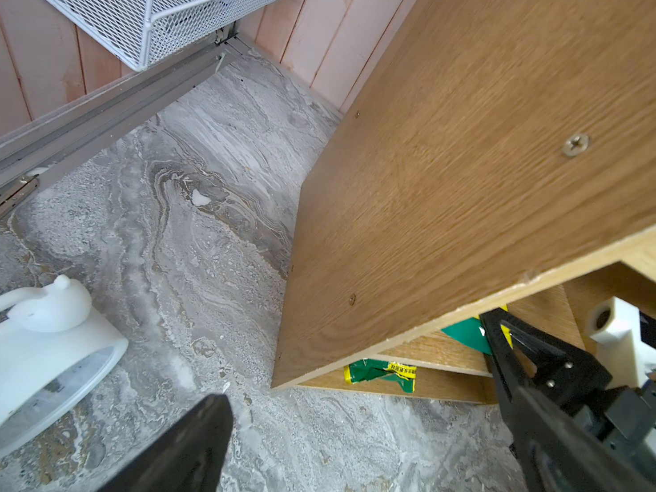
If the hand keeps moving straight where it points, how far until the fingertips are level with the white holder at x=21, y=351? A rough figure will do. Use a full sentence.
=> In the gripper's forward direction, the gap from the tips to the white holder at x=21, y=351 measures 6 cm.
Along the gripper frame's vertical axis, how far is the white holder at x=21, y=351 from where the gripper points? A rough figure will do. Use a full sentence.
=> The up/down offset of the white holder at x=21, y=351 from the tool axis, in the gripper frame, is 4 cm down.
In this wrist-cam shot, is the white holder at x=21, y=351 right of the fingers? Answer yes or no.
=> no
